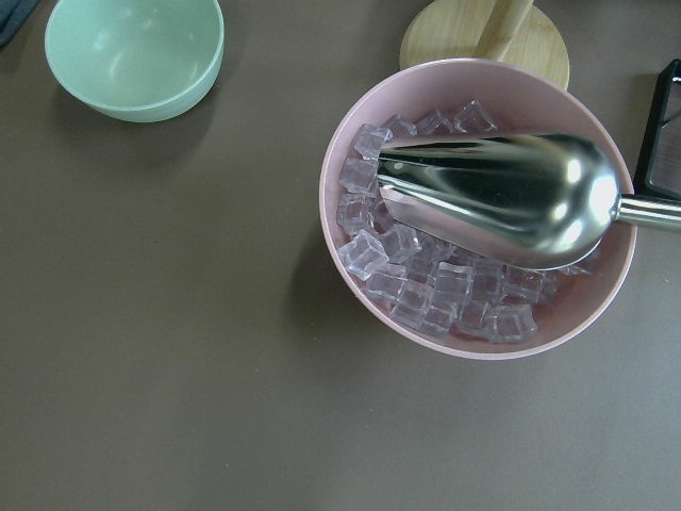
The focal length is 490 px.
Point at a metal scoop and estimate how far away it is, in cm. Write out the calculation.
Location: (528, 201)
Edge pixels: (529, 134), (529, 267)
Size in the image = 267 − 134 = 133 px
Actual size ≈ 8.2 cm
Depth = focal length × actual size / size in the image = 490 × 8.2 / 133 = 30.2 cm
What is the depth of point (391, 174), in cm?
31.9
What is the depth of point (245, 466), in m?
0.351
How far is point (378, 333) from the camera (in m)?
0.378
